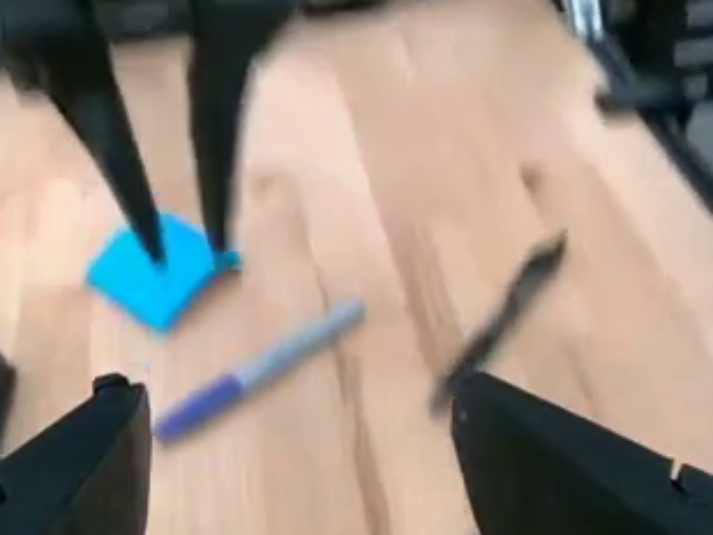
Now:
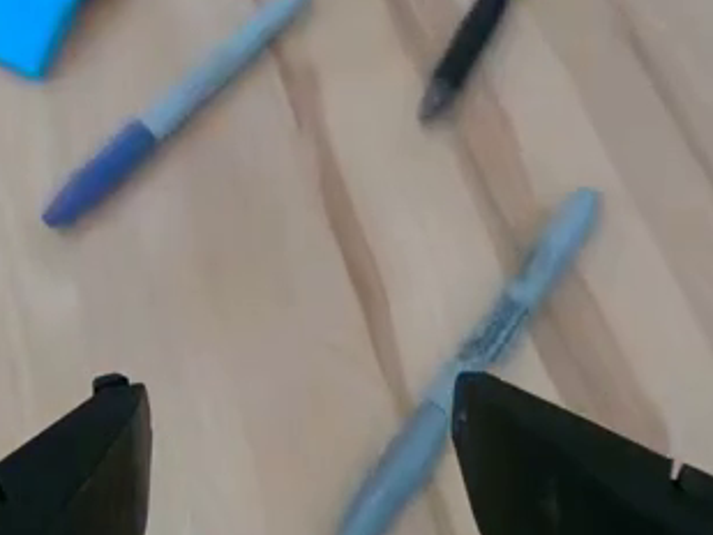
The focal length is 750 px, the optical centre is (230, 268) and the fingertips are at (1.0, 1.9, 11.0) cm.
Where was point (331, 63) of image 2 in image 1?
[371, 360]
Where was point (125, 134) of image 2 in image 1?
[220, 381]
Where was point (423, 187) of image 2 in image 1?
[426, 458]
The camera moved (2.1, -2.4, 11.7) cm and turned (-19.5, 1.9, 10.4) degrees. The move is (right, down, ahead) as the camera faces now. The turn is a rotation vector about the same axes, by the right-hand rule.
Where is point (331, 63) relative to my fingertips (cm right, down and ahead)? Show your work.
Match in image 1: (371, 360)
Lens distortion: small
Corrected for the turn = (371, 360) rotated by (19.5, -1.9, -10.4) degrees = (339, 78)
Parallax in y = 78 - 63 = 15 px
Pixels from centre = 78 - 268 = -190 px
Depth = (focal length · move down - pixels from centre · move ahead) / parallax = (750 · (-2.4) - (-190) · 11.7) / 15 = (-1800 - (-2223)) / 15 = 423 / 15 = 28.2 cm
Right of the camera = (x - centre x) · depth / focal length = (331 - 230) · 28.2 / 750 = 3.8 cm
Down from the camera = (y - centre y) · depth / focal length = (63 - 268) · 28.2 / 750 = -7.7 cm
From the fingertips = (right, down, depth) - fingertips = (3.8, -7.7, 28.2) - (1.0, 1.9, 11.0) = (2.8, -9.6, 17.2) cm
If I closed now, would that point be between the fingertips? no
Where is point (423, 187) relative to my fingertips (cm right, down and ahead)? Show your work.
Match in image 1: (426, 458)
Lens distortion: small
Corrected for the turn = (426, 458) rotated by (19.5, -1.9, -10.4) degrees = (403, 164)
Parallax in y = 164 - 187 = -23 px
Pixels from centre = 164 - 268 = -104 px
Depth = (focal length · move down - pixels from centre · move ahead) / parallax = (750 · (-2.4) - (-104) · 11.7) / (-23) = (-1800 - (-1216.8)) / (-23) = -583.2 / (-23) = 25.4 cm
Right of the camera = (x - centre x) · depth / focal length = (423 - 230) · 25.4 / 750 = 6.5 cm
Down from the camera = (y - centre y) · depth / focal length = (187 - 268) · 25.4 / 750 = -2.7 cm
From the fingertips = (right, down, depth) - fingertips = (6.5, -2.7, 25.4) - (1.0, 1.9, 11.0) = (5.5, -4.6, 14.4) cm
If I closed now, would that point be between the fingertips? no
